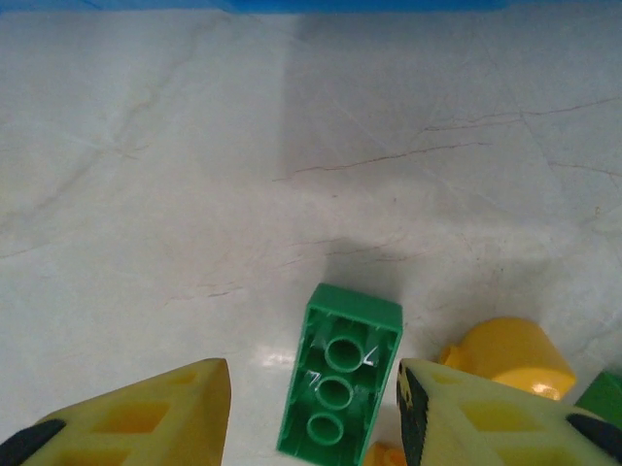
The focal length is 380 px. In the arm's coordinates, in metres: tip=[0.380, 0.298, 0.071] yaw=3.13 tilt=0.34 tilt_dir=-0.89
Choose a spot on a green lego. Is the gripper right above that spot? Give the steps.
Green lego: pixel (351, 337)
Spot straight below the gripper: (335, 318)
Error right in the picture: about 0.005 m
Error up in the picture: about -0.006 m
Picture right, in the arm's axes = (cos(yaw), sin(yaw)) = (cos(3.13), sin(3.13)) = (-1.000, 0.012)
Picture up, in the arm's axes = (-sin(yaw), cos(yaw)) = (-0.012, -1.000)
Move = error right * picture right + error up * picture up = 0.005 * (-1.000, 0.012) + (-0.006) * (-0.012, -1.000) = (-0.005, 0.006) m
Target = tip + move = (0.380, 0.298) + (-0.005, 0.006) = (0.375, 0.304) m
Length of the move = sqrt((-0.005)^2 + 0.006^2) = 0.008 m
Lined up (within 0.02 m)? 0.008 < 0.02, so yes
